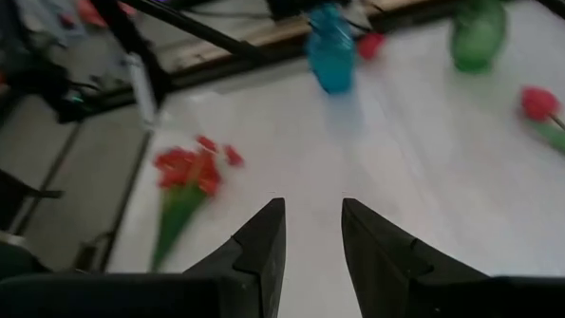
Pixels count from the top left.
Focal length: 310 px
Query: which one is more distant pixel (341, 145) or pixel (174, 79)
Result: Pixel (174, 79) is farther.
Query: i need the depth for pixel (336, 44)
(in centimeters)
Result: Looks like 44.4 cm.
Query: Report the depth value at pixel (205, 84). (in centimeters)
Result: Roughly 65.8 cm.
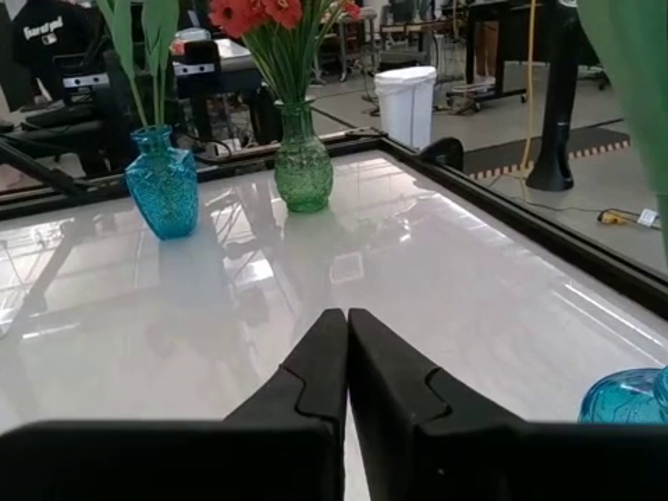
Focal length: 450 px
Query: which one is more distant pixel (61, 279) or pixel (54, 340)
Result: Pixel (61, 279) is farther.
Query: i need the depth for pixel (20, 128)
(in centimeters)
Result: Looks like 98.8 cm.
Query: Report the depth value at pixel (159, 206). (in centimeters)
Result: Roughly 51.6 cm.
